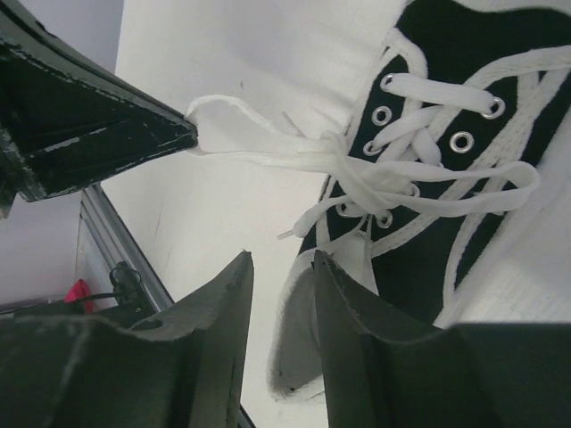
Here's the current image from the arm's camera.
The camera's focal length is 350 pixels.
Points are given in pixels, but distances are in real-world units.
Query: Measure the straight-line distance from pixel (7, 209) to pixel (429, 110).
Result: approximately 18.9cm
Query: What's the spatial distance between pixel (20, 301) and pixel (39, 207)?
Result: approximately 23.0cm
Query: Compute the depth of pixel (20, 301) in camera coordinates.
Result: approximately 71.1cm
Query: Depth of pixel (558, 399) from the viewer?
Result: approximately 2.9cm
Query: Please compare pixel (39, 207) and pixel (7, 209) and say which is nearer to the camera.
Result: pixel (7, 209)
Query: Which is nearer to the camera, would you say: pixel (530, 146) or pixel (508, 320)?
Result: pixel (530, 146)
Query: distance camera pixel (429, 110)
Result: approximately 14.1cm
